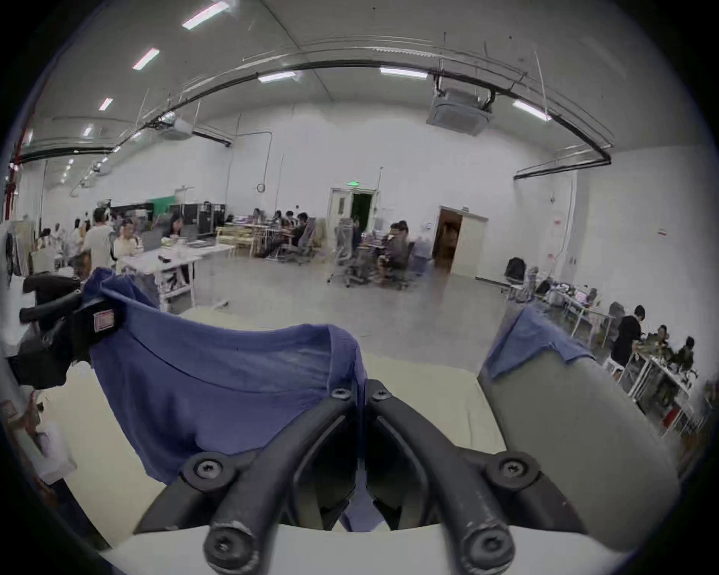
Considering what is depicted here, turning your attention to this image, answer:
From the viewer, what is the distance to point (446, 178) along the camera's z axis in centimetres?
589.7

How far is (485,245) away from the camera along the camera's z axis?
6.269 m

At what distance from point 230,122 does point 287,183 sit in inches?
173.10

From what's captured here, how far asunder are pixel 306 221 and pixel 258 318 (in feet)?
9.116

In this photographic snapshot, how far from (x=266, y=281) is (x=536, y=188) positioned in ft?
28.369

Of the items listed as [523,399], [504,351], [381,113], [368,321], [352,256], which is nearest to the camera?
[523,399]

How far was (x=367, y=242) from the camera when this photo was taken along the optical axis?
4269 millimetres

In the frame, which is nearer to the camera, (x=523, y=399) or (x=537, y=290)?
(x=523, y=399)

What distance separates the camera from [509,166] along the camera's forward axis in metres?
5.312

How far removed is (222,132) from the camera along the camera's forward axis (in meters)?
6.001

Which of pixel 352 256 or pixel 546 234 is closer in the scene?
pixel 352 256

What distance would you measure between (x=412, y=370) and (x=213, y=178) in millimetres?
10082

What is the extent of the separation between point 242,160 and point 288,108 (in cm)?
268.6

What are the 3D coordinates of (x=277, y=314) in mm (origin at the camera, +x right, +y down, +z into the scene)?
(-1042, 335, 2585)

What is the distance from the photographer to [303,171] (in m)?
6.529

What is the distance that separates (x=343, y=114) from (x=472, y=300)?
7.000 metres

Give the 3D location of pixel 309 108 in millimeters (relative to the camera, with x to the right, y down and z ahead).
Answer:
(-1780, -6338, 5798)

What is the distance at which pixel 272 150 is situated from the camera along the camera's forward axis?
6.427 m

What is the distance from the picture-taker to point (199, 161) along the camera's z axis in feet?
22.347

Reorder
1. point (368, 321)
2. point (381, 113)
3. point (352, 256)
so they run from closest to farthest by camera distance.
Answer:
point (368, 321) → point (352, 256) → point (381, 113)

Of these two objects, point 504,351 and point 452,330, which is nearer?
point 504,351

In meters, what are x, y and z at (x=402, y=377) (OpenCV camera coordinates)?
(0.232, 0.479, 1.072)

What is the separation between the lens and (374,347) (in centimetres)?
227.7
